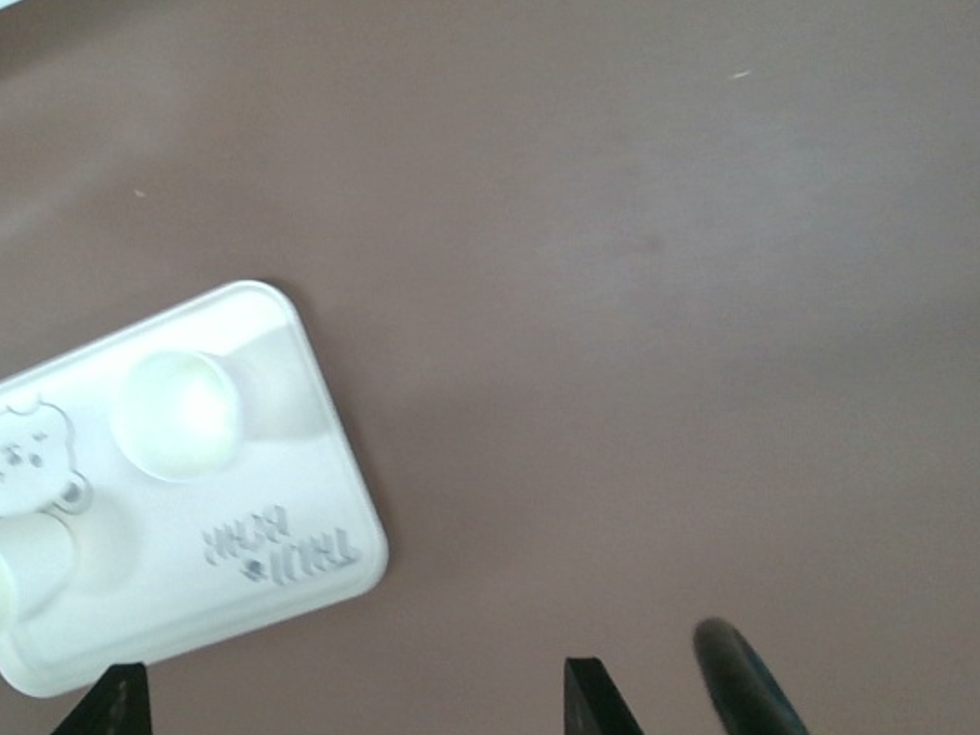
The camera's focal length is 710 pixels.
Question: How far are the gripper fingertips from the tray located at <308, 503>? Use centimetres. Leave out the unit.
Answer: 31.6

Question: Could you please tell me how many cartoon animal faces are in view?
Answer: Just one.

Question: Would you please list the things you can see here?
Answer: There are a white tray, two pale cup-like objects, a brown surface, dark gripper fingers and a dark rounded object at the bottom edge.

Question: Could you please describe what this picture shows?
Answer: A white tray with a cartoon bear face and some lettering sits on a plain brown surface, holding two pale round objects that look like cups, with dark gripper parts at the bottom edge.

